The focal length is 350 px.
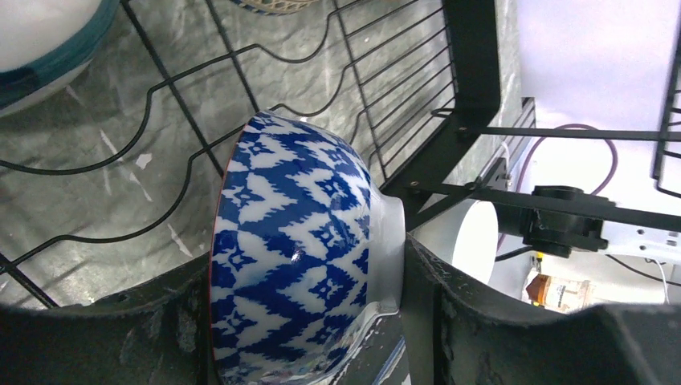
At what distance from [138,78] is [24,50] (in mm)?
91

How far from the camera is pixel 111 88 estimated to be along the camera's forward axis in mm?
162

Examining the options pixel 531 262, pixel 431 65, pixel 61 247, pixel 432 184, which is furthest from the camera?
pixel 531 262

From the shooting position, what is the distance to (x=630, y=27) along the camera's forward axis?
0.519 meters

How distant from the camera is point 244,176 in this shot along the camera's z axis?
4.01 inches

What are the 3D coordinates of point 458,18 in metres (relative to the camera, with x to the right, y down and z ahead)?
(0.117, -0.174, 0.338)

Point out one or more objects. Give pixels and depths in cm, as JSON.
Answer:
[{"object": "black dish rack", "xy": [474, 72], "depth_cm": 36.3}, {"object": "bowl", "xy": [293, 257], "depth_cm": 9.8}]

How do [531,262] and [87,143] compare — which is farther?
[531,262]

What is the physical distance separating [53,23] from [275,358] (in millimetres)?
106

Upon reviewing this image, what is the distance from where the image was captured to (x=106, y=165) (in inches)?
6.49

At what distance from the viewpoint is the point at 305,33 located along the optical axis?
24.2cm

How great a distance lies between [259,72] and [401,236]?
0.499 ft

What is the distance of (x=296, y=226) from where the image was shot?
10.0 cm

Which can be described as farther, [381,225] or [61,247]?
[61,247]

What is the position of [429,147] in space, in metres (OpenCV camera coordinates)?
(0.085, -0.044, 0.327)

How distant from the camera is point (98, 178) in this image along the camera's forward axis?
0.536 feet

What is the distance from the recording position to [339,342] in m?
0.110

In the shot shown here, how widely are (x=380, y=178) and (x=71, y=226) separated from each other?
0.237m
